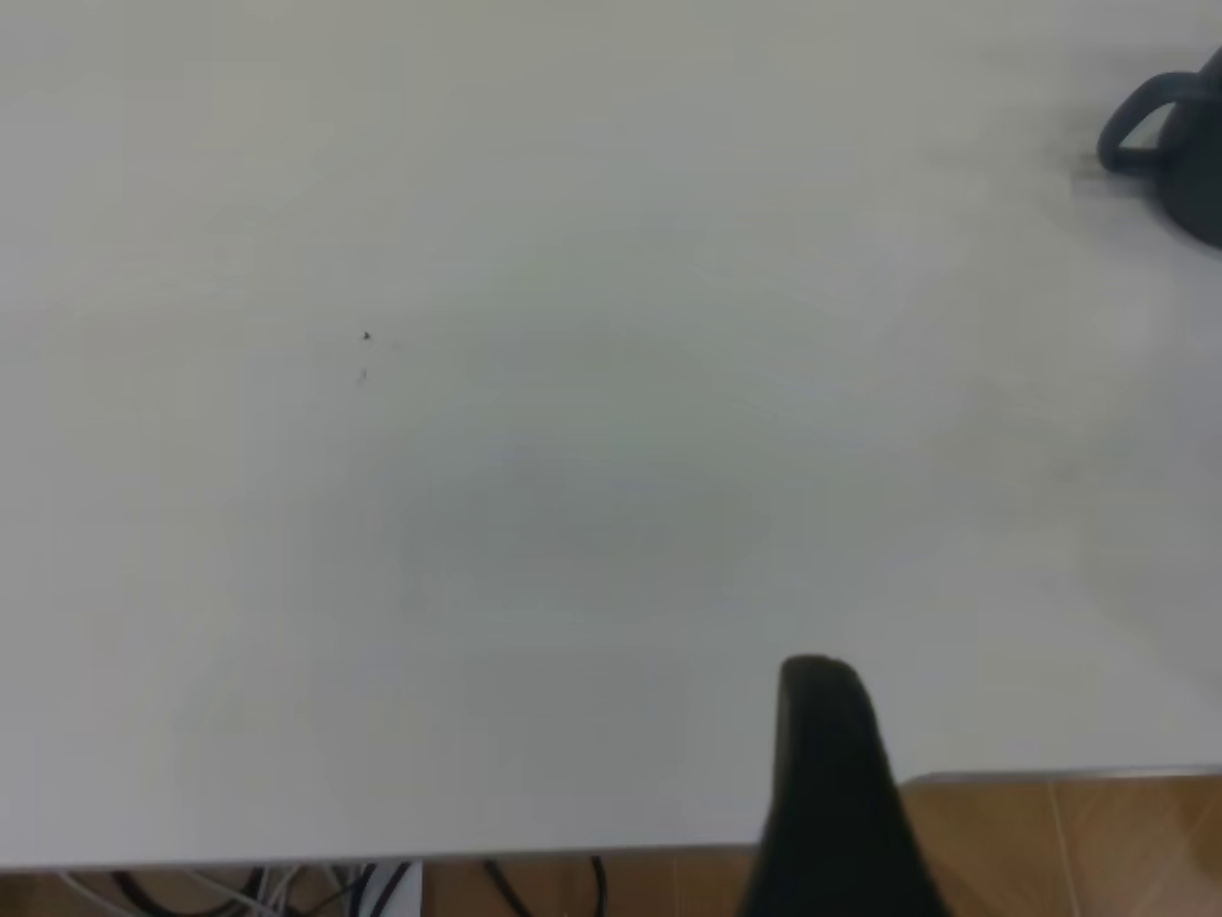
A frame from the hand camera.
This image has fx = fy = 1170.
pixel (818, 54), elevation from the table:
0 inches
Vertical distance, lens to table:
19 inches
